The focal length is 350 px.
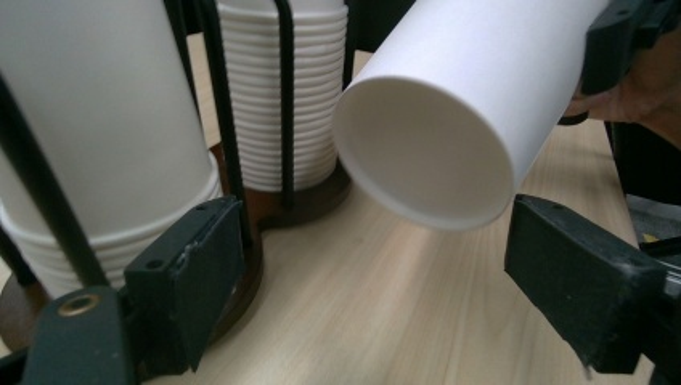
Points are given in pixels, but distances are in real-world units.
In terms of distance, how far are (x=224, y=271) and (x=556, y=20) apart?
0.109 metres

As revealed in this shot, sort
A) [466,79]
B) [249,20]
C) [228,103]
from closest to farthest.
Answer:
1. [466,79]
2. [228,103]
3. [249,20]

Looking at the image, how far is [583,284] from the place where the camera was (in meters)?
0.069

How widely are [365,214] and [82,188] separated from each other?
15.0 centimetres

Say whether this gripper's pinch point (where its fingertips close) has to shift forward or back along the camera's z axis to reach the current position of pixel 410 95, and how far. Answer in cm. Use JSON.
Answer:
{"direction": "back", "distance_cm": 2.9}

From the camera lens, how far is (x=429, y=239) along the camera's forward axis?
0.204m

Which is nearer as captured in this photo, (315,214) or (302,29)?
(302,29)

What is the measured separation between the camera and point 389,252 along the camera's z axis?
0.634 ft

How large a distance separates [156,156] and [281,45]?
71 mm

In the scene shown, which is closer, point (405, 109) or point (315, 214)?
point (405, 109)

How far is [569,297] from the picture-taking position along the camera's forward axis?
0.073m

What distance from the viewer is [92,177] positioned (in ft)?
0.340

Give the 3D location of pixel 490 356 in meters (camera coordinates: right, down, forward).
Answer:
(0.064, 0.070, 0.146)

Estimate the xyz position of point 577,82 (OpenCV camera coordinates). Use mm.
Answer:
(74, -34, 107)

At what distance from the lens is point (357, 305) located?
164mm

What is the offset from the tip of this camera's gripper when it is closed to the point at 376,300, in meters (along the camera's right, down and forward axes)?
(0.007, 0.046, 0.054)

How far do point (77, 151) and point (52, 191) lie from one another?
0.061 feet

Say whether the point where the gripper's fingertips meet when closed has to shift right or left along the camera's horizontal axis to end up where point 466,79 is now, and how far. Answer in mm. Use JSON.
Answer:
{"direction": "right", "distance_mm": 18}

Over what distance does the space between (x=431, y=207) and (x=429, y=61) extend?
0.044 metres

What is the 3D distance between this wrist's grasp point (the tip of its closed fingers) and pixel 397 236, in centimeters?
9.7

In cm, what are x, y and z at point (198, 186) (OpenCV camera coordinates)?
(-5.5, -0.2, 13.4)

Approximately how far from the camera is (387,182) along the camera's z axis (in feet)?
0.354

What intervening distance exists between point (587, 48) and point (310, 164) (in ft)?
0.461

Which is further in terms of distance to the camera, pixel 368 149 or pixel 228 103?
pixel 228 103

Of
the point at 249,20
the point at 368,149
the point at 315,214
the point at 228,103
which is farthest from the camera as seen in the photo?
the point at 315,214

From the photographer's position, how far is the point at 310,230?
0.203 meters

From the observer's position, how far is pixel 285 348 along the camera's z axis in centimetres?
14.4
